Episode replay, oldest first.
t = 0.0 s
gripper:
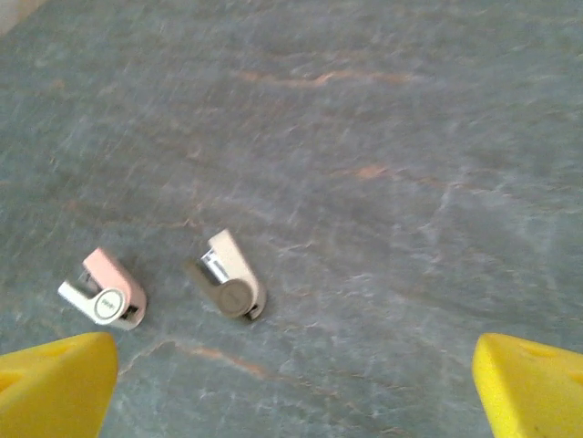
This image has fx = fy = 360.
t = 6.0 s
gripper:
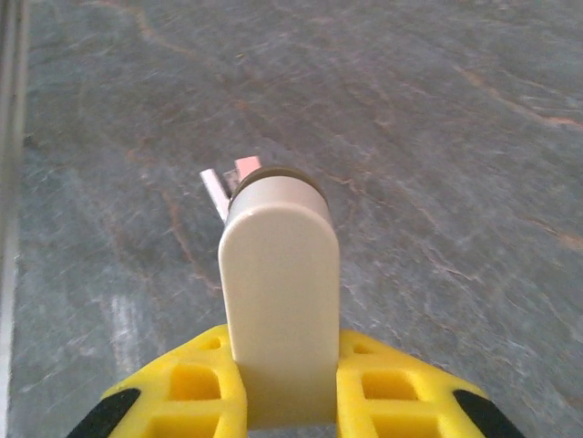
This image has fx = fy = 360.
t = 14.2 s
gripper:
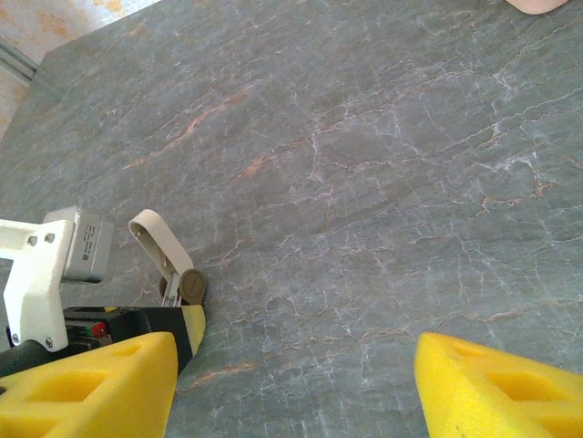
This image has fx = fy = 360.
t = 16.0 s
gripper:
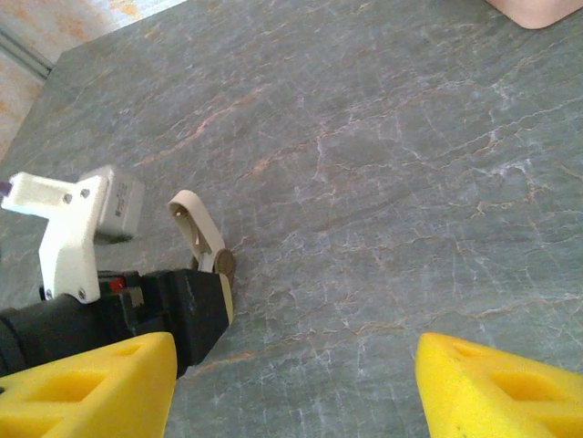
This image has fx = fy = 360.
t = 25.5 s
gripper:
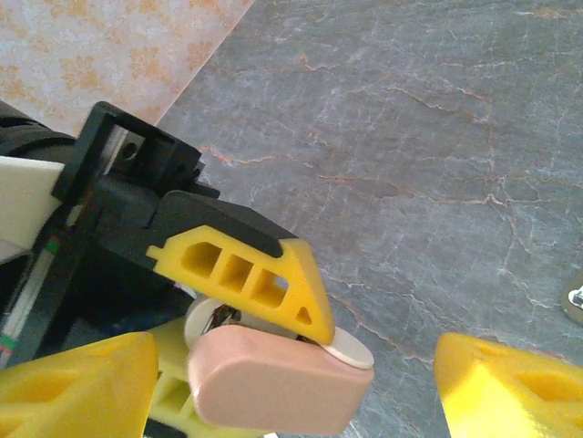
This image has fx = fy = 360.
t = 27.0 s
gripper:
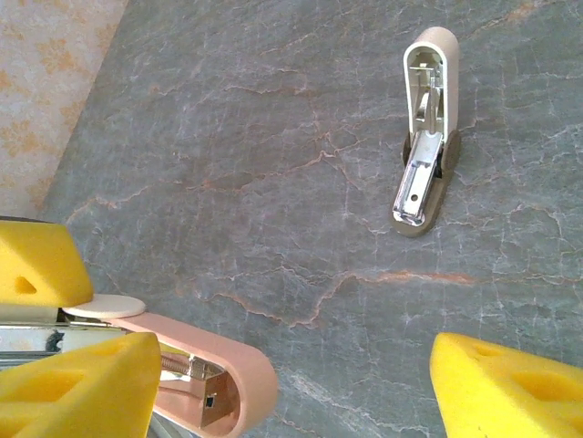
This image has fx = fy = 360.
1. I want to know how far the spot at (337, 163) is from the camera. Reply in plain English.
From the viewpoint of this photo, the spot at (337, 163) is 262mm away.
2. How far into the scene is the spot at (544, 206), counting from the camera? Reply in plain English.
From the look of it, the spot at (544, 206) is 186mm from the camera.
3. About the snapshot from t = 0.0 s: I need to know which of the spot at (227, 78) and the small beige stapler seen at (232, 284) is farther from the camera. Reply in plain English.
Between the spot at (227, 78) and the small beige stapler seen at (232, 284), the one lying at greater depth is the spot at (227, 78).
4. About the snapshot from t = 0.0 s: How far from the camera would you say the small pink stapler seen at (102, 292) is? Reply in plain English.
Looking through the camera, the small pink stapler seen at (102, 292) is about 253mm away.
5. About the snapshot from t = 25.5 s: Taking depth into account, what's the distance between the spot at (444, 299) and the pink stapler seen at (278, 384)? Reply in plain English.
The distance of the spot at (444, 299) from the pink stapler seen at (278, 384) is about 185mm.
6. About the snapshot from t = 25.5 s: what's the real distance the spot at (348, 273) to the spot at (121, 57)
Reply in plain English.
Taking depth into account, the spot at (348, 273) and the spot at (121, 57) are 487mm apart.
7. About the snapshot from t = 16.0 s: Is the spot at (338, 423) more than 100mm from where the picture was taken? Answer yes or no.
yes
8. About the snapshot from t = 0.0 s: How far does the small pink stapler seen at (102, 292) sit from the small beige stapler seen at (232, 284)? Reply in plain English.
The distance separating the small beige stapler seen at (232, 284) and the small pink stapler seen at (102, 292) is roughly 98mm.
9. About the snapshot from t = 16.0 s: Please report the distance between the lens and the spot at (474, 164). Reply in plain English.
The distance from the camera to the spot at (474, 164) is 252mm.
